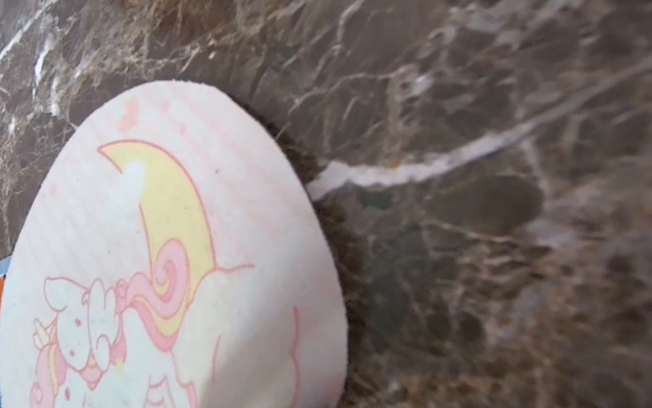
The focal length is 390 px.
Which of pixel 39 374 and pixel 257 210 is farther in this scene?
pixel 39 374

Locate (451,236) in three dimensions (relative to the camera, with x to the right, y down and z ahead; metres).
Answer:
(0.027, 0.006, 0.096)

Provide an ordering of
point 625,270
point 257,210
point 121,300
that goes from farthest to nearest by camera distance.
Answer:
point 121,300 > point 257,210 > point 625,270

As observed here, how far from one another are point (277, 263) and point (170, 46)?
8.9 cm

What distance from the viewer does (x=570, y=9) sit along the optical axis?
0.088 metres

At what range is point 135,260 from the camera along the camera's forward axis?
0.129 m

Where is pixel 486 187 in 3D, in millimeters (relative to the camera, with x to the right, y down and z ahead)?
(34, -4, 93)

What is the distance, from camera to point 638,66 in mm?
84

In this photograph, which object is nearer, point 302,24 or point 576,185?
point 576,185

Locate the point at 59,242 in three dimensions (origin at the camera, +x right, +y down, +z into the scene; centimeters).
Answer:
(-11.2, 1.5, 14.8)

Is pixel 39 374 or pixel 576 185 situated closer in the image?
pixel 576 185

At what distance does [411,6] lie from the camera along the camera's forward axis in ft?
0.331

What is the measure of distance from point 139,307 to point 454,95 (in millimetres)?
113

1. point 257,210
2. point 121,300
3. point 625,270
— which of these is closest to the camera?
point 625,270

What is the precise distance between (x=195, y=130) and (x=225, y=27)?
0.116ft

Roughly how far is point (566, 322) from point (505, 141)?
35 mm

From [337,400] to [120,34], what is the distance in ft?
0.498

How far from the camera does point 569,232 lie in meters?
0.087

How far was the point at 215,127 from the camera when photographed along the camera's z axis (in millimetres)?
117

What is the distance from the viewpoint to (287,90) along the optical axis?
11.5cm

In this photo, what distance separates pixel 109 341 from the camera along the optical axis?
132mm

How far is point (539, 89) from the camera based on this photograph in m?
0.090

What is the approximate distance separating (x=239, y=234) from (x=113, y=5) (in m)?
0.120
